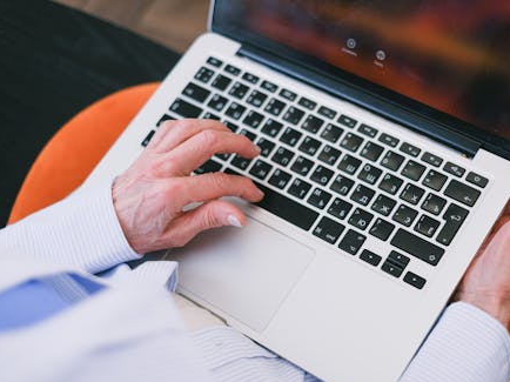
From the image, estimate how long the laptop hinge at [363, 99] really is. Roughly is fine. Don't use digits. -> Twenty-four centimetres
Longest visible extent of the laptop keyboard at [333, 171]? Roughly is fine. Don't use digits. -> Twenty-seven centimetres
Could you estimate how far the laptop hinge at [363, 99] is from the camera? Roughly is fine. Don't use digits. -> Ninety-seven centimetres
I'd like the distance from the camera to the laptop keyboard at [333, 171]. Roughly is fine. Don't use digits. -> Ninety-four centimetres
